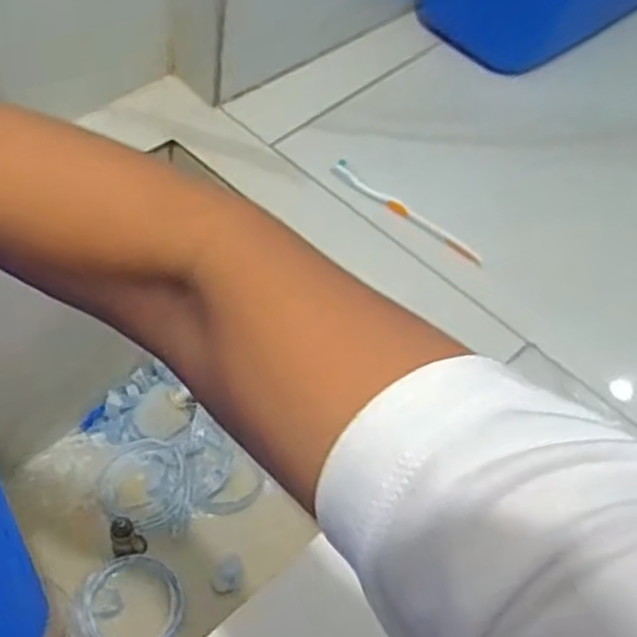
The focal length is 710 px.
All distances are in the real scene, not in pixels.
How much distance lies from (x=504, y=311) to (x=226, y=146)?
0.565 m

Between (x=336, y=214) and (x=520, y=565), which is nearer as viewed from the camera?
(x=520, y=565)

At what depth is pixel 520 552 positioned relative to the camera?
16.4cm

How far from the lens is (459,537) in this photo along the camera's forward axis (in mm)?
168

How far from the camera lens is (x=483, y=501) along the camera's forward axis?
171 millimetres

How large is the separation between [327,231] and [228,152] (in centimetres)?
13.2

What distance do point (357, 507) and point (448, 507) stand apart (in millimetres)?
25

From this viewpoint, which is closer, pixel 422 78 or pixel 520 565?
pixel 520 565

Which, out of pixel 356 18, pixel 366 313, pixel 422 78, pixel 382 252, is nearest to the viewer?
pixel 366 313

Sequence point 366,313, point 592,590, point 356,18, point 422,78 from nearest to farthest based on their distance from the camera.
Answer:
1. point 592,590
2. point 366,313
3. point 356,18
4. point 422,78

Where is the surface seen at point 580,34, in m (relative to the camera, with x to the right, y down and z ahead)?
(0.325, -0.361, 1.017)

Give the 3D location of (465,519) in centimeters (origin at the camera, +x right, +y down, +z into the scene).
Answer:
(3.2, 4.7, 17.0)

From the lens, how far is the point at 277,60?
813mm

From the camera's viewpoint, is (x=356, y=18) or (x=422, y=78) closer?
(x=356, y=18)

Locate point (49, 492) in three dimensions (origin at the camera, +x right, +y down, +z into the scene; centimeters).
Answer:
(-36.7, 23.8, 91.4)

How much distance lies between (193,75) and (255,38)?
0.250ft

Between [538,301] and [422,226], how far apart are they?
0.444m

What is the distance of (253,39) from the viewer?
0.769 meters

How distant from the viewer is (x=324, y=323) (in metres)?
0.209

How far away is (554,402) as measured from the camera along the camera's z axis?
19.6 centimetres

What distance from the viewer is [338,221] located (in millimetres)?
739

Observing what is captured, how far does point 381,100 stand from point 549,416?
894 mm

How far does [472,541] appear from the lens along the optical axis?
0.167 metres
